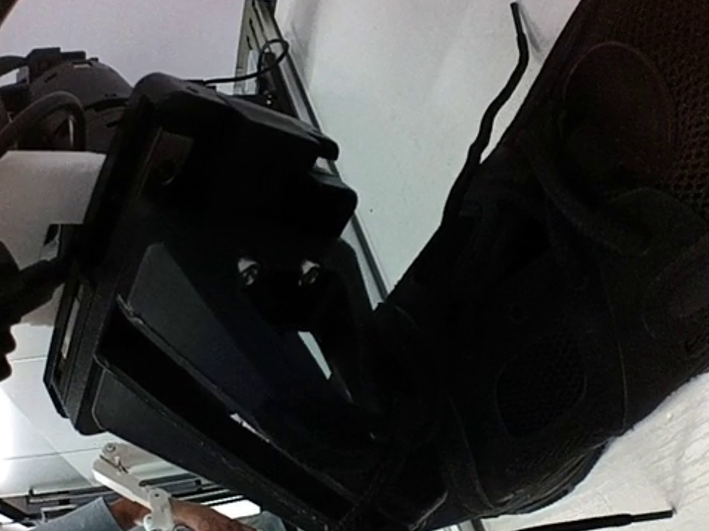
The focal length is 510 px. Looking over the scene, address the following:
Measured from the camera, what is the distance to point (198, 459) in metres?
0.104

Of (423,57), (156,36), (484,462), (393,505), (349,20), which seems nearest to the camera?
(393,505)

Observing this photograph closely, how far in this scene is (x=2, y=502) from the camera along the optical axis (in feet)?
9.246

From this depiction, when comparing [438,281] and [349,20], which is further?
[349,20]

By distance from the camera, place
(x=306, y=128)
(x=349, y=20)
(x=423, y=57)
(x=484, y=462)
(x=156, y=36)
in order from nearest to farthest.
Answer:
(x=484, y=462)
(x=306, y=128)
(x=423, y=57)
(x=349, y=20)
(x=156, y=36)

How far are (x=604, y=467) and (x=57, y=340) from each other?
20.1 cm

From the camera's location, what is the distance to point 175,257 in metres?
0.099

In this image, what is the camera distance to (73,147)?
131 mm

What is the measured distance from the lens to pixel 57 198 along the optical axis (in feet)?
0.355

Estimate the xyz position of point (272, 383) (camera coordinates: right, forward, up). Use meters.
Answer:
(-0.016, 0.096, -0.023)

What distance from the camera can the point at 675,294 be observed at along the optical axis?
0.266ft

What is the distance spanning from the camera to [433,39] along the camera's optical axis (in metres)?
0.264

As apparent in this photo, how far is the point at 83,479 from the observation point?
9.732ft

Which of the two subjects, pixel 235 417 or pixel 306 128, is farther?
pixel 306 128

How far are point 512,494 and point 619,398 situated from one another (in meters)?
0.050

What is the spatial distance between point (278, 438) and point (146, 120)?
7.4 cm

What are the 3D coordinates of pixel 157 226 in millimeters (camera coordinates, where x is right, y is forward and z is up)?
(-43, 106, 9)

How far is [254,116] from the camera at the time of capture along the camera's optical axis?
0.120 m

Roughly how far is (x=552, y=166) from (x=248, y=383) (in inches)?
2.92

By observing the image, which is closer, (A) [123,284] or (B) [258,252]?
(A) [123,284]

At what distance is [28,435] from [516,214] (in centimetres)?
285.4

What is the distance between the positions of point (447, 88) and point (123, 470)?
38.22 inches

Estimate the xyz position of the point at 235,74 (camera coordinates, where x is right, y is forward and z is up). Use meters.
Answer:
(-0.169, 0.671, 0.266)
